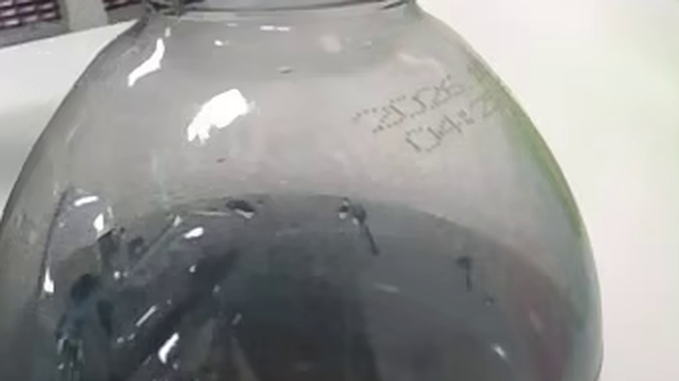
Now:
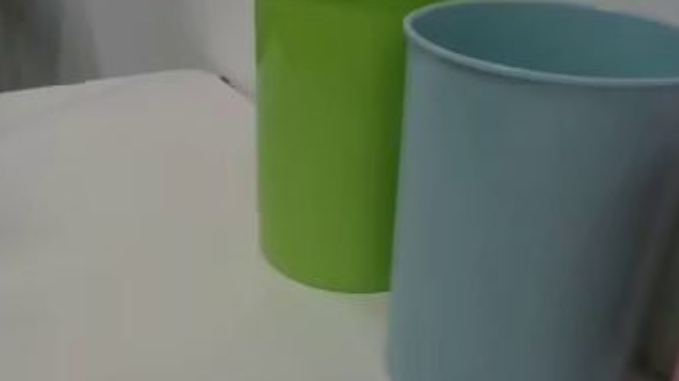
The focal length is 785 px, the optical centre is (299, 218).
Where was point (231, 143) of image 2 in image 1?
[580, 8]
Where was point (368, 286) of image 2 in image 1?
out of view
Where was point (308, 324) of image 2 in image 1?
out of view
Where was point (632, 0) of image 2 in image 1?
out of view
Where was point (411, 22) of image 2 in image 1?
out of view
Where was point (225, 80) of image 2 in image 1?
out of view
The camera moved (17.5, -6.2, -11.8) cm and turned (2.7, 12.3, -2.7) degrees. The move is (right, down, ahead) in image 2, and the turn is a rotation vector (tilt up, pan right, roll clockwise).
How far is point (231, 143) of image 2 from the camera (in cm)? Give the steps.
Same point in image 1: (580, 8)
Lens distortion: small
With the camera's turn undone = (580, 8) rotated by (-2.7, -12.3, 2.7) degrees = (407, 66)
Shift in x = 407 − 231 = 176 px
Pixels from centre = 407 − 299 = 108 px
Depth = (focal length × move right − pixels from centre × move ahead) / shift = (785 × 17.5 − 108 × (-11.8)) / 176 = (13737.5 − (-1274.4)) / 176 = 15011.9 / 176 = 85.3 cm
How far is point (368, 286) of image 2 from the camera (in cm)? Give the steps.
Same point in image 1: out of view, so can't triangulate
Depth by eye ≈ 58.9 cm
